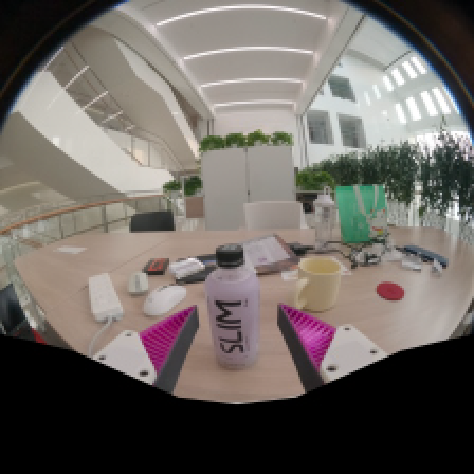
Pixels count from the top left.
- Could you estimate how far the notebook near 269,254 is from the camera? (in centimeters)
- Maybe 59.4 centimeters.
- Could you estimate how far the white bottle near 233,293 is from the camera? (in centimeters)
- Maybe 16.5 centimeters.
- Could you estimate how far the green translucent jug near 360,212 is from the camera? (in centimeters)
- Maybe 66.9 centimeters.
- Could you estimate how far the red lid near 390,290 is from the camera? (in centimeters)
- Maybe 31.9 centimeters.
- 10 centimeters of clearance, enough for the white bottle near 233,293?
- Yes
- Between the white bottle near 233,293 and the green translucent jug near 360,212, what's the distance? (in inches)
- It's about 29.6 inches.
